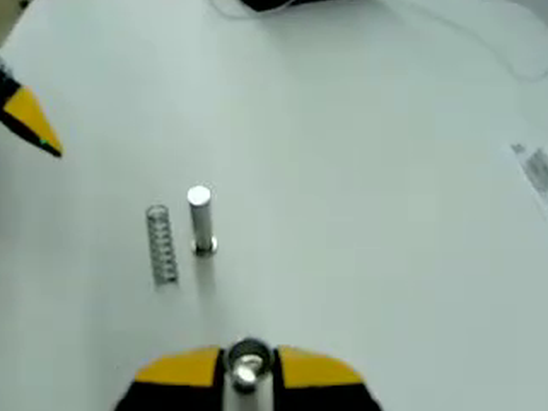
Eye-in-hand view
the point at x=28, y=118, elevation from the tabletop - 8.5 centimeters
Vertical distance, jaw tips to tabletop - 7.3 centimeters
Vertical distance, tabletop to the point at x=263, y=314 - 0.0 centimeters
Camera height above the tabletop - 20.9 centimeters
